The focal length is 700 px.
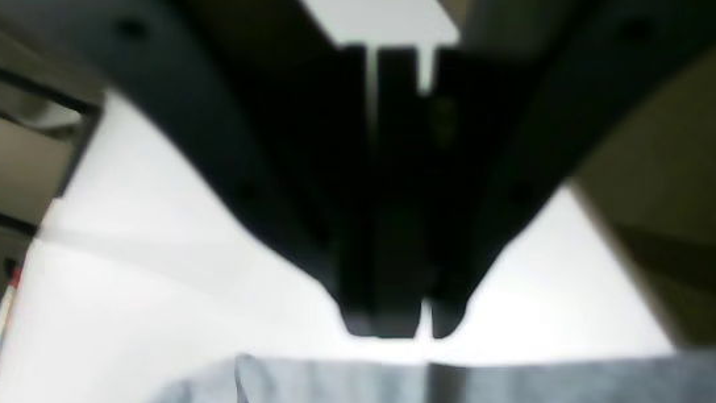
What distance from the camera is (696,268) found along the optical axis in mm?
906

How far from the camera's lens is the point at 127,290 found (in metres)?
0.56

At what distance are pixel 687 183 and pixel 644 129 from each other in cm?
13.2

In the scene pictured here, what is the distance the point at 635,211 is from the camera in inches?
40.12

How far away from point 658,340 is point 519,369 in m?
0.04

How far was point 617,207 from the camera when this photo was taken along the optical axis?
1048 mm

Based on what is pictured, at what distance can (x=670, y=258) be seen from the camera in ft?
3.08

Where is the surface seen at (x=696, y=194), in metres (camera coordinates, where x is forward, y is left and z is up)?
(0.951, -0.462, 0.009)

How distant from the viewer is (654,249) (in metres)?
0.96

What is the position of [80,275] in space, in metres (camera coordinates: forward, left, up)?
(0.718, 0.280, -0.076)

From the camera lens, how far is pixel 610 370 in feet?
0.50

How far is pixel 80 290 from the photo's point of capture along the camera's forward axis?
2.286ft

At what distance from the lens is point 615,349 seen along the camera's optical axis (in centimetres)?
16.0

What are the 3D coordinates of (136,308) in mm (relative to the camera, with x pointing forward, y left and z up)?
(516, 163, -79)
